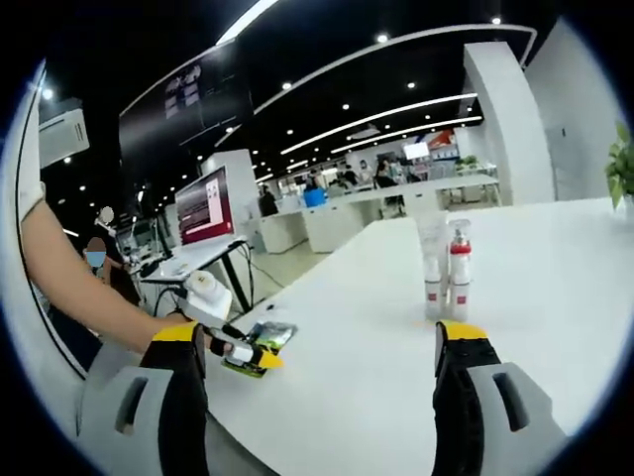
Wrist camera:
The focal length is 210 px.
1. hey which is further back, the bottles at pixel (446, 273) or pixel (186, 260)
pixel (186, 260)
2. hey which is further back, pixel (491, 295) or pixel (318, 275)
pixel (318, 275)
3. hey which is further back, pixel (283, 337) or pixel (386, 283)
pixel (386, 283)
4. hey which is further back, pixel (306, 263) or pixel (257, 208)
pixel (257, 208)
